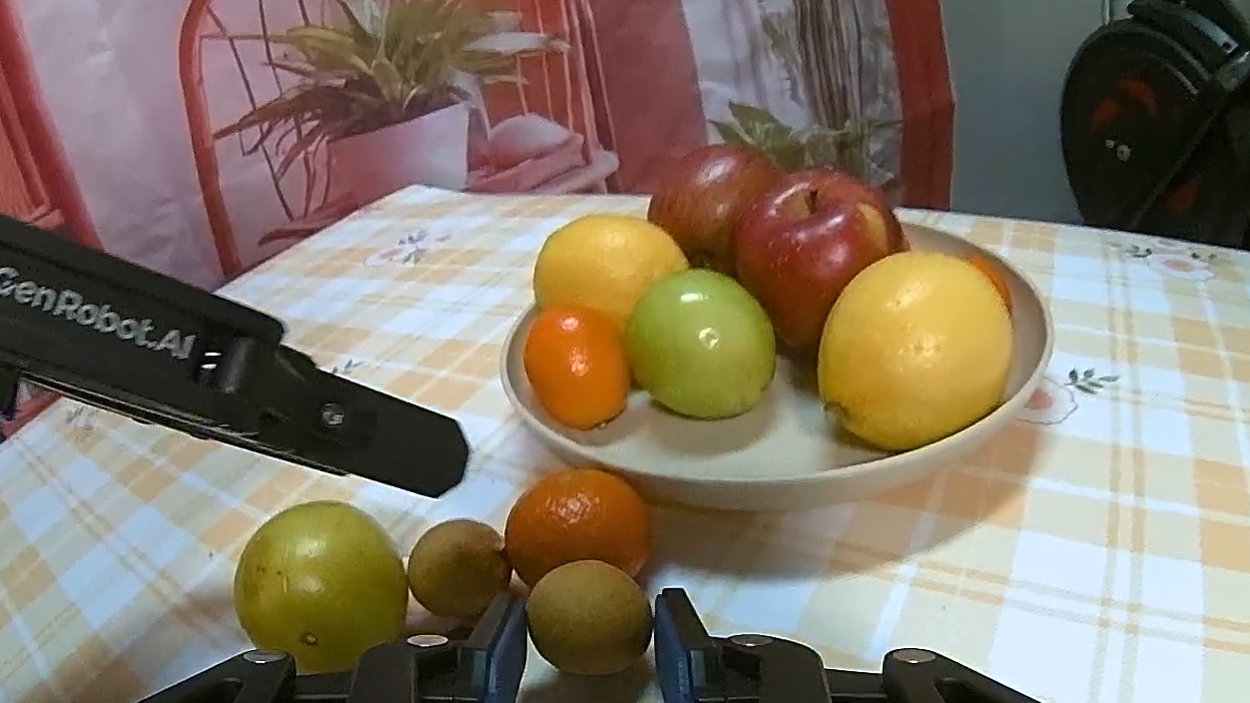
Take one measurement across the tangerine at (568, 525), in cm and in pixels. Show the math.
Real size ~ 3.7 cm
Edge pixels: (505, 529), (651, 521)
Size in pixels = sqrt((651 - 505)**2 + (529 - 521)**2) = 146 px
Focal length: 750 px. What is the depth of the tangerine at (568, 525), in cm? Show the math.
Depth = focal length * real size / size in pixels = 750 * 3.7 / 146 = 19.0 cm
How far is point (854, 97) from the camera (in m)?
0.810
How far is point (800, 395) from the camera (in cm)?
24.5
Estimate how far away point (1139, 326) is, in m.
0.241
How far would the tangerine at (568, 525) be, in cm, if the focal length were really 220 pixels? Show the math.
Depth = focal length * real size / size in pixels = 220 * 3.7 / 146 = 5.6 cm
